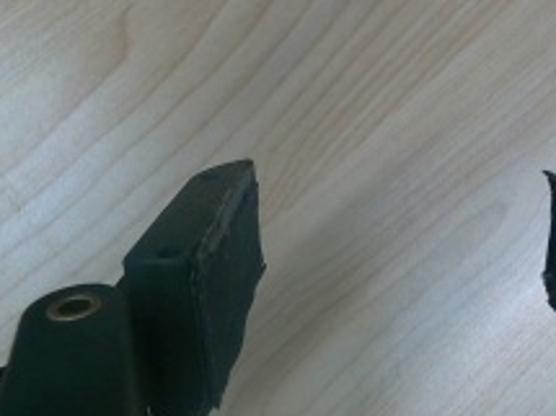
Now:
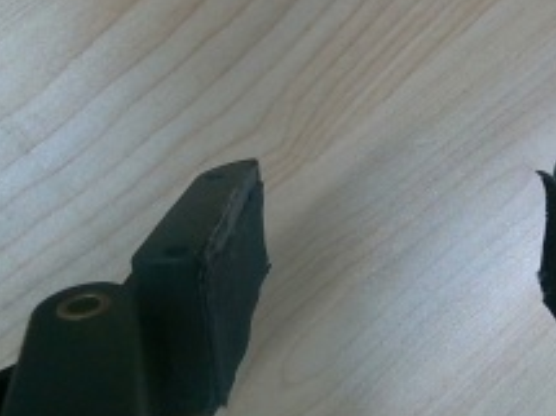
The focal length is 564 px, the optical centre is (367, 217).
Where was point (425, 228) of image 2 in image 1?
[400, 270]
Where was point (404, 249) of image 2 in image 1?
[380, 291]
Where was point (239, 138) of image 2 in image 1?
hidden
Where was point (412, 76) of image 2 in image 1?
[384, 121]
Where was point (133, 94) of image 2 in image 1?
[116, 151]
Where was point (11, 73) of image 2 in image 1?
[4, 136]
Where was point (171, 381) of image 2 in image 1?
on the gripper
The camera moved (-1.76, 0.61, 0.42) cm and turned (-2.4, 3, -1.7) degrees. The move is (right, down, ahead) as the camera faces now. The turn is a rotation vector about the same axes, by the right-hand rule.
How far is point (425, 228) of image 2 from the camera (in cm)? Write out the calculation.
Match in image 1: (400, 270)
Lens distortion: small
Without the rotation = (400, 270) rotated by (2.4, -3, 1.7) degrees = (369, 247)
Shift in x = 369 - 425 = -56 px
Pixels from centre = 369 - 367 = 2 px
Depth = (focal length * move right - pixels from centre * move ahead) / shift = (564 * (-1.76) - 2 * 0.42) / (-56) = (-992.64 - 0.84) / (-56) = -993.48 / (-56) = 17.7 cm
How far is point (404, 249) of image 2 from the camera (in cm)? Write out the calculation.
Match in image 1: (380, 291)
Lens distortion: small
Without the rotation = (380, 291) rotated by (2.4, -3, 1.7) degrees = (349, 267)
Shift in x = 349 - 404 = -55 px
Pixels from centre = 349 - 367 = -18 px
Depth = (focal length * move right - pixels from centre * move ahead) / shift = (564 * (-1.76) - (-18) * 0.42) / (-55) = (-992.64 - (-7.56)) / (-55) = -985.08 / (-55) = 17.9 cm
